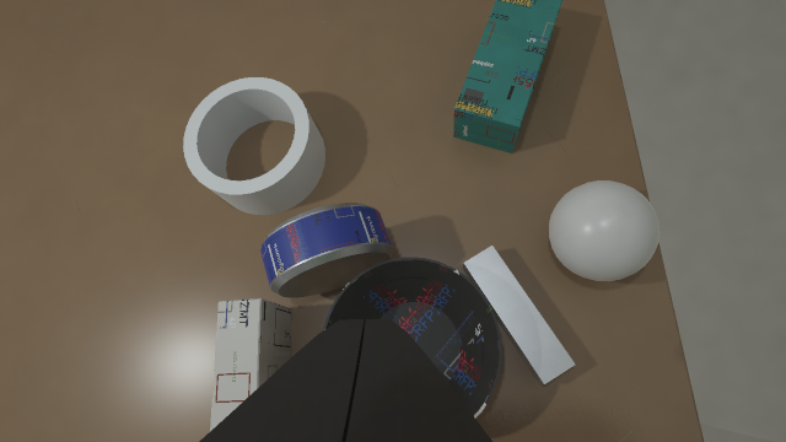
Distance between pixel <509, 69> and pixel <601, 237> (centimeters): 14.1
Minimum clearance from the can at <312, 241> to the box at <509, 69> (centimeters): 9.4
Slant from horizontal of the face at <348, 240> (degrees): 29
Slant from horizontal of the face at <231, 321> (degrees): 0
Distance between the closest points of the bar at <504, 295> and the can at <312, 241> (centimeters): 5.0
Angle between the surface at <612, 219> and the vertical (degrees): 82
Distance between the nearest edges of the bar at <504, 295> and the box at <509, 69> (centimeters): 8.2
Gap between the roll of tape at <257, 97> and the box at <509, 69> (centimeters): 10.7
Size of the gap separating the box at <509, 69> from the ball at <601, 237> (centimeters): 5.6
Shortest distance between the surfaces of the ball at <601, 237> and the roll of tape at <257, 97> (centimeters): 17.9
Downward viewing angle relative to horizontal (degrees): 72
